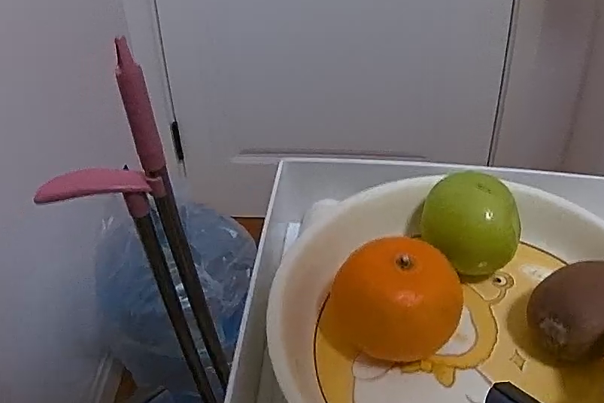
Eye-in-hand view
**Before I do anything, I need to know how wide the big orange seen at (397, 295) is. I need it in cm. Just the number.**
5.7

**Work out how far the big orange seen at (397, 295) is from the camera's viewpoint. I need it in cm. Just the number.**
22.9

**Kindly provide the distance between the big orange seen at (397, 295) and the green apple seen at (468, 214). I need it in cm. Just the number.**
6.4

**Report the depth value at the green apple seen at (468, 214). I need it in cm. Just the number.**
26.4

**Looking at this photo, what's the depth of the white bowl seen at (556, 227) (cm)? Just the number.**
29.8

